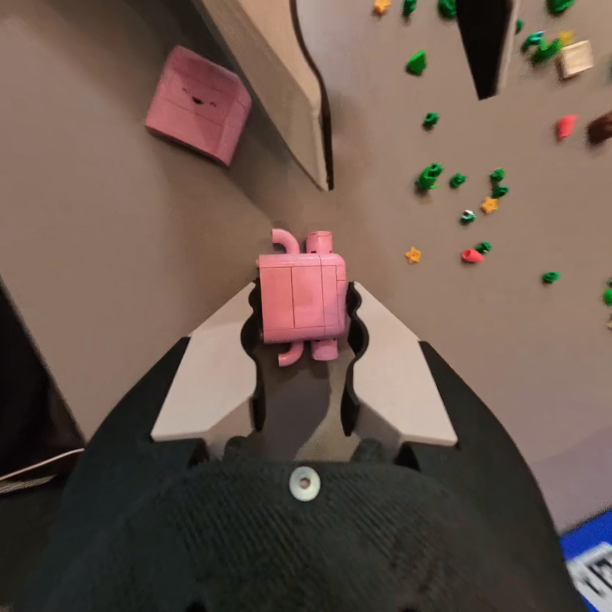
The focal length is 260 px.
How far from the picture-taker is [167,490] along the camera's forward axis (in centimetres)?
4.9

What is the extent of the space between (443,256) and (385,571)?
170mm

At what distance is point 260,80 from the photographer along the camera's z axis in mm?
67

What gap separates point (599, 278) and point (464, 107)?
152mm

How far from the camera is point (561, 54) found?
0.529ft

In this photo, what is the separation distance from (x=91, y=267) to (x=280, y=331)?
0.396 ft

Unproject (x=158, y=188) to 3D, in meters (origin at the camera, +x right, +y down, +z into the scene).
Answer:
(-0.087, -0.069, 0.151)

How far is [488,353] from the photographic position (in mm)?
180

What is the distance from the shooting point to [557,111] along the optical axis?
0.168 m

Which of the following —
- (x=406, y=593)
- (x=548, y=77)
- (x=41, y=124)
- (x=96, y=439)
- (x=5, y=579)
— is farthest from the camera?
(x=5, y=579)

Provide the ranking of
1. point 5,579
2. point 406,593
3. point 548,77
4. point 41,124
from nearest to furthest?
point 406,593 < point 41,124 < point 548,77 < point 5,579

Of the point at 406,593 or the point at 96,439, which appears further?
the point at 96,439

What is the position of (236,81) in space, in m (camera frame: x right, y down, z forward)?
(-0.038, -0.123, 0.141)

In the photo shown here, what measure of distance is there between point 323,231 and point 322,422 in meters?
0.125

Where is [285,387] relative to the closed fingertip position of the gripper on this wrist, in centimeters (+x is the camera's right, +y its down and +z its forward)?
(-1.4, 6.8, 1.7)

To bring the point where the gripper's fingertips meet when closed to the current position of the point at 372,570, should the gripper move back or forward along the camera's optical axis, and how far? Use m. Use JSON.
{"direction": "back", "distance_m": 0.113}

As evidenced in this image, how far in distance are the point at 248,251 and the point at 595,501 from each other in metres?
0.319

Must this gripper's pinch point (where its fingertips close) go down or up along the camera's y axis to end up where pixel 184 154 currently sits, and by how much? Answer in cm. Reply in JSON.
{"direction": "up", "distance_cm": 7.4}

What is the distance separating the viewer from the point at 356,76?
0.155 meters

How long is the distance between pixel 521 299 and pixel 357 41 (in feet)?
0.640

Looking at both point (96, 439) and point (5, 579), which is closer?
point (96, 439)

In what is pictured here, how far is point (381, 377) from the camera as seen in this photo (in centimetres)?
7.7

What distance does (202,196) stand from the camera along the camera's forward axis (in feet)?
0.504

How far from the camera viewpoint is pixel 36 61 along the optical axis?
0.139 meters

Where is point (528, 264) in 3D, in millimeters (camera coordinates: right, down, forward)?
(153, -28, 176)

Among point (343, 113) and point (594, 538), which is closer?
point (343, 113)

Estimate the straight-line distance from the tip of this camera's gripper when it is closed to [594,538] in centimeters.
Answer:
28.0
